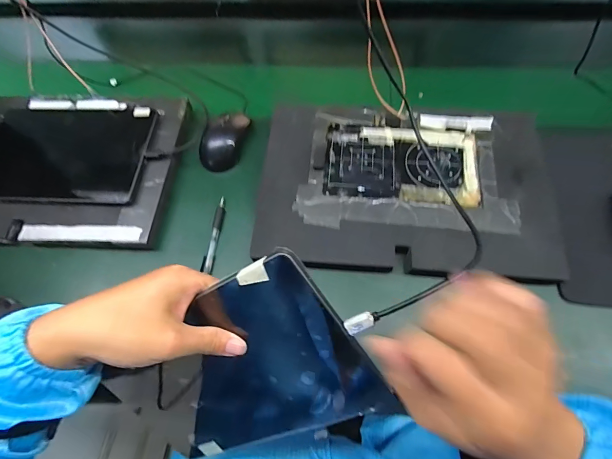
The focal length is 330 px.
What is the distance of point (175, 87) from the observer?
0.62 meters

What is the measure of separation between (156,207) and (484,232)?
44.3 cm

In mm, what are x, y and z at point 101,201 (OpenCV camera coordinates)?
(-285, -39, 462)

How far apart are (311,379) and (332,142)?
1.071 feet

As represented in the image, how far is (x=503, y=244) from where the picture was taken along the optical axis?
1.356 feet

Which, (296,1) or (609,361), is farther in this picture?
(296,1)

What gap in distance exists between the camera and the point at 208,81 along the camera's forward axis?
2.134ft

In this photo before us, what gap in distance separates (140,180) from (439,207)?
416 mm

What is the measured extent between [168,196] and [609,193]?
0.61m

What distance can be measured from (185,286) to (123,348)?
0.06 meters

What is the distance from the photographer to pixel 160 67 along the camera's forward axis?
0.63 metres

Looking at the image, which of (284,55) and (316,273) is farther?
(284,55)

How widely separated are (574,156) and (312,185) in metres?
0.37

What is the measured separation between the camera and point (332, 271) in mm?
438

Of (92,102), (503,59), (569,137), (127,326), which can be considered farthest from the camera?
(503,59)

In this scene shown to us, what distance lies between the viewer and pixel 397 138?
1.597 ft

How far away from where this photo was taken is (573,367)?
39.4 centimetres

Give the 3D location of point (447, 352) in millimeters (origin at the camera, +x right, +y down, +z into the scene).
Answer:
(82, 71, 191)

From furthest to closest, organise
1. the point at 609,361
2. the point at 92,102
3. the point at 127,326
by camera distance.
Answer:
the point at 92,102 > the point at 609,361 > the point at 127,326

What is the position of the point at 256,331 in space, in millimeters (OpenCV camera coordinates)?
(-66, 135, 439)

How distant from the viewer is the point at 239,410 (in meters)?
0.42

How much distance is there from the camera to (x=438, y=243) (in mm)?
413

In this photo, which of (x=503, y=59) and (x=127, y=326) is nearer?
(x=127, y=326)
